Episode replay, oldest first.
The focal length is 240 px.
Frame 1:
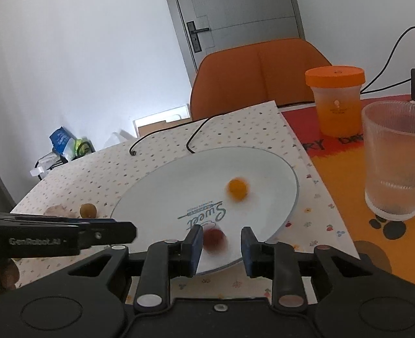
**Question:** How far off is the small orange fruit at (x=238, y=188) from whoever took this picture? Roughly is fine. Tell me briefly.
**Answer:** 267 millimeters from the camera.

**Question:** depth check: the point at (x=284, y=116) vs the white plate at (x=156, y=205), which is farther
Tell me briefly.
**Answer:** The point at (x=284, y=116), I'd say.

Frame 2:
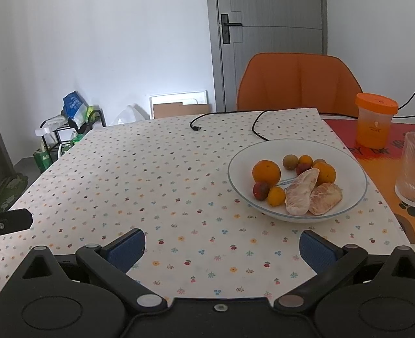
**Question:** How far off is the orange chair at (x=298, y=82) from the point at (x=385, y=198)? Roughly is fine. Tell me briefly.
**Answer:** Best guess: 621 millimeters.

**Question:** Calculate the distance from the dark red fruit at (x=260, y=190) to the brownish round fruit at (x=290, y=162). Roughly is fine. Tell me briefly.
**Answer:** Close to 94 millimeters.

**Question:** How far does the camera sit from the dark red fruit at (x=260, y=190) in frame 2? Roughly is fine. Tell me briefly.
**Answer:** 322 millimeters.

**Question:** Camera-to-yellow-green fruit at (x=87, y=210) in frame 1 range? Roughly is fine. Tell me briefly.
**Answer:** Roughly 332 millimeters.

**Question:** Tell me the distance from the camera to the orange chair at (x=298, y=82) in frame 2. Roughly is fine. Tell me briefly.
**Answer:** About 805 millimeters from the camera.

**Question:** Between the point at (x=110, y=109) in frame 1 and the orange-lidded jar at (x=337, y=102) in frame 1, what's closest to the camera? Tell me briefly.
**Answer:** That would be the orange-lidded jar at (x=337, y=102) in frame 1.

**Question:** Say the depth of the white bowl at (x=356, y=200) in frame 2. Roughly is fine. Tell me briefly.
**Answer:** It's roughly 257 millimeters from the lens.

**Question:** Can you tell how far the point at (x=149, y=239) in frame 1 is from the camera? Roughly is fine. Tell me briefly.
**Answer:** It's 252 millimeters away.

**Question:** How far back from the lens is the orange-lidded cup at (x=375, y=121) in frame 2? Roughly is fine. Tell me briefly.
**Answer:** Close to 413 millimeters.

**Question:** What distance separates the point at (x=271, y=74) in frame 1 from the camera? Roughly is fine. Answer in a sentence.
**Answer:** The camera is 716 millimeters from the point at (x=271, y=74) in frame 1.

